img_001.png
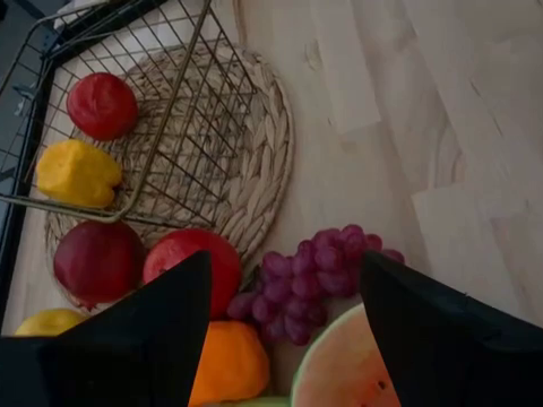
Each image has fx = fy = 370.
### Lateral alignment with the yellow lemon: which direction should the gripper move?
left

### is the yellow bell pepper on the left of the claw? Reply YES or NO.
YES

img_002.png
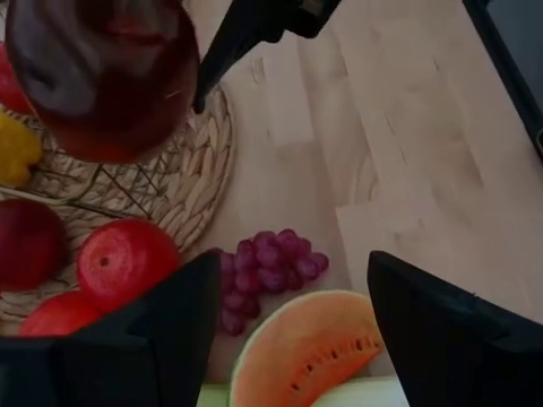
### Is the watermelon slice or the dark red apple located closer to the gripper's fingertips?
the watermelon slice

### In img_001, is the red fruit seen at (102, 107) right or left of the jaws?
left

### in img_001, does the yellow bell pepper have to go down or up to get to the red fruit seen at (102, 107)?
up

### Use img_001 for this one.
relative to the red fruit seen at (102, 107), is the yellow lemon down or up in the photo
down

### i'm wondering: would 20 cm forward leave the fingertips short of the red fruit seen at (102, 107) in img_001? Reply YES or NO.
YES

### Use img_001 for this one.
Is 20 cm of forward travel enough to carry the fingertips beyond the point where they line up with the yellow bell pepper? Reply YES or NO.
NO

